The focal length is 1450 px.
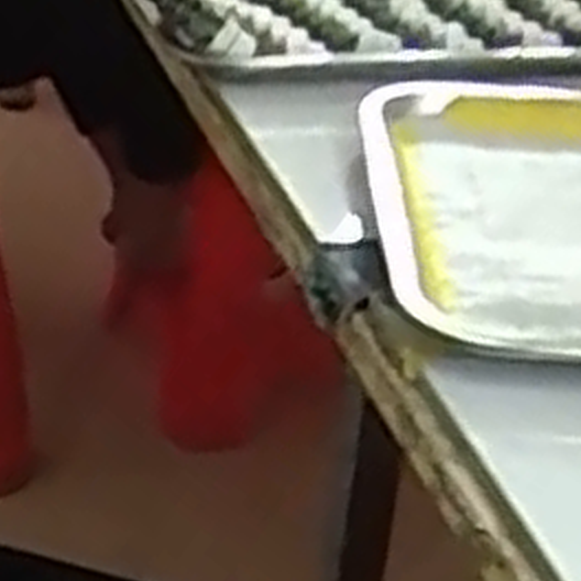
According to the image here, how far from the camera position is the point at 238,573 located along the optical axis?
189.0 centimetres

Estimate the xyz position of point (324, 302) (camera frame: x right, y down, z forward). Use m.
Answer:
(0.015, 0.005, 0.640)

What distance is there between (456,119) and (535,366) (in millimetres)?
264

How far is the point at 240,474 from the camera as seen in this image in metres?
1.900

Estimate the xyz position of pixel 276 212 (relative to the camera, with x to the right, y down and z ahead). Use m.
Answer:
(-0.007, -0.038, 0.725)

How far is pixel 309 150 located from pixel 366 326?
189 mm

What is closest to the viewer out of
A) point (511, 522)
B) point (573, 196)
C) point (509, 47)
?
point (511, 522)

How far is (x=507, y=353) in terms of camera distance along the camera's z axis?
0.577m

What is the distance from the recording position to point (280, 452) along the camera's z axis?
6.002ft

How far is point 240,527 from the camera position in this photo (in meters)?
1.887

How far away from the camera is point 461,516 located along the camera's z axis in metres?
0.519

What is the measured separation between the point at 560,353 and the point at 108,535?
1581mm

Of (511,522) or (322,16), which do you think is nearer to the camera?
(511,522)

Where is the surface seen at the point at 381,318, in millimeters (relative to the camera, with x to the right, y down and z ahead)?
(37, 12, 610)

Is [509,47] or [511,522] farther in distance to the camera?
[509,47]

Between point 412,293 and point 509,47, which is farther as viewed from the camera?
point 509,47

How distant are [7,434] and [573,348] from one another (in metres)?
1.214

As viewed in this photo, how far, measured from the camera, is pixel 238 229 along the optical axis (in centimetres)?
188.6

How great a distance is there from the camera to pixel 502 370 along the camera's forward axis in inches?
22.49

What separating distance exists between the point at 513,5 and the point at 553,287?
1.235 ft

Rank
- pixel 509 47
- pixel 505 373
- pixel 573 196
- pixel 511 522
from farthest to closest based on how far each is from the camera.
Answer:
pixel 509 47 > pixel 573 196 > pixel 505 373 > pixel 511 522

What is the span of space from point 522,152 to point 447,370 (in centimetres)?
23.2

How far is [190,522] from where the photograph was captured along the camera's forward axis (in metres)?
1.960
